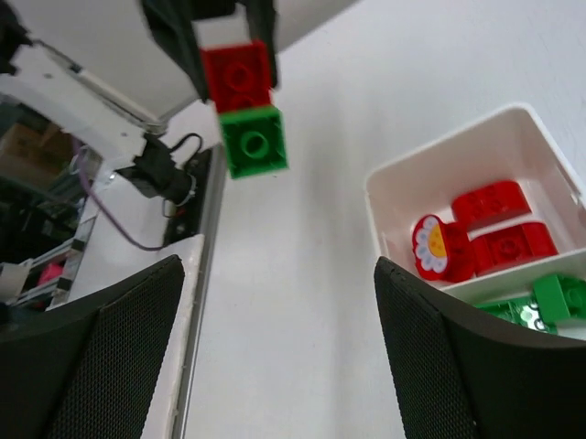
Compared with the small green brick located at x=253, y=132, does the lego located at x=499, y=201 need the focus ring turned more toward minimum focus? no
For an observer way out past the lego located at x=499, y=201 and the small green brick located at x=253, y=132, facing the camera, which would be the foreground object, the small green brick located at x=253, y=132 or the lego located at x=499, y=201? the lego
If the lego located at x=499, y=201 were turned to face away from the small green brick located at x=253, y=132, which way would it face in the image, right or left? right
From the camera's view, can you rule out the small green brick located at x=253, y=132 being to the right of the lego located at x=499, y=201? yes
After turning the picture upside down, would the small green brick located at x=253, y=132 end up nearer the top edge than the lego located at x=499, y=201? no
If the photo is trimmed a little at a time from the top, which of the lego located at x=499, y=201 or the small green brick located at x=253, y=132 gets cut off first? the small green brick
